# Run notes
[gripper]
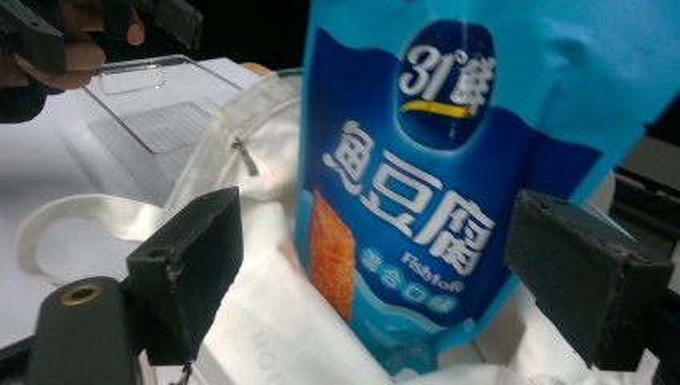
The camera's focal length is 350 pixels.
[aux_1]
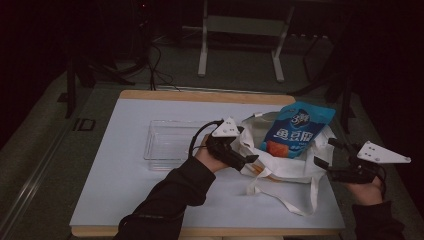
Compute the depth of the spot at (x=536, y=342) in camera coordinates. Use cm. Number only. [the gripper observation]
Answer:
17.1
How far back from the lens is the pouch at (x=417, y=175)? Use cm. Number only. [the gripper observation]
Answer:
18.2
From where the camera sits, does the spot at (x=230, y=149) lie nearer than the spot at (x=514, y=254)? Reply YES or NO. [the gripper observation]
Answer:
NO.
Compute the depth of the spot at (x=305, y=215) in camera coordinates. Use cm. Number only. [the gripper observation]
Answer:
27.7
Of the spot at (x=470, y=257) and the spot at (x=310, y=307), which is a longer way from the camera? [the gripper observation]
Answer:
spot at (x=310, y=307)
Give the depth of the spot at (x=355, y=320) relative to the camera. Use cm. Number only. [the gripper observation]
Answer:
23.1
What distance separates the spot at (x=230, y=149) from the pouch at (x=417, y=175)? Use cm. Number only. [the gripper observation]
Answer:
16.9
